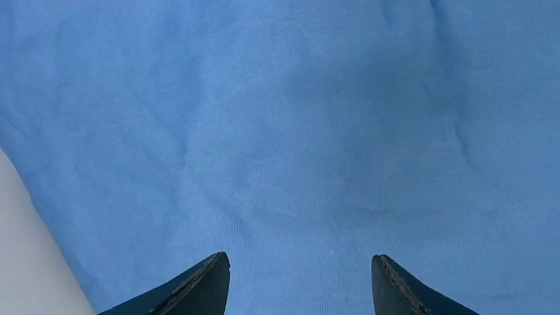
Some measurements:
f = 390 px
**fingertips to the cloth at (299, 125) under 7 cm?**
no

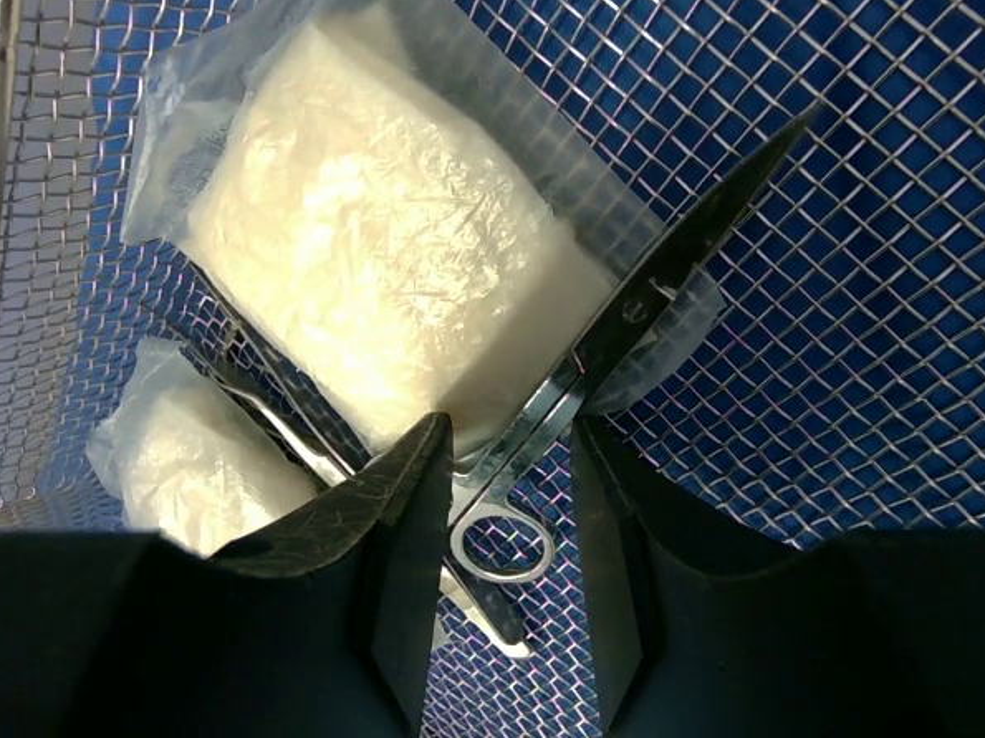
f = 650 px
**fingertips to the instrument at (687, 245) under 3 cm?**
no

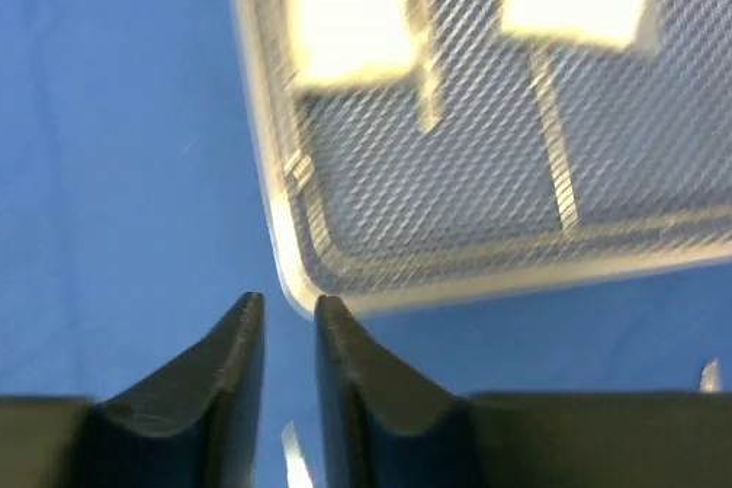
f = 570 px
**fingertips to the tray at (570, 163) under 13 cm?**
no

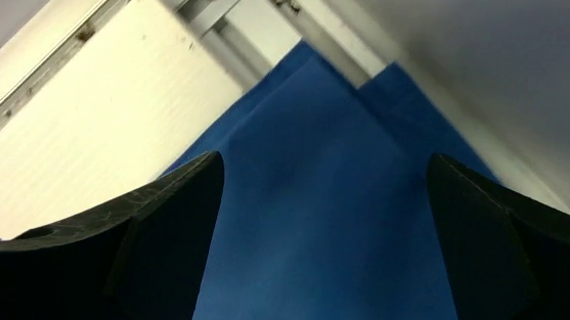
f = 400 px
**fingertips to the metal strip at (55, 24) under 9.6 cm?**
no

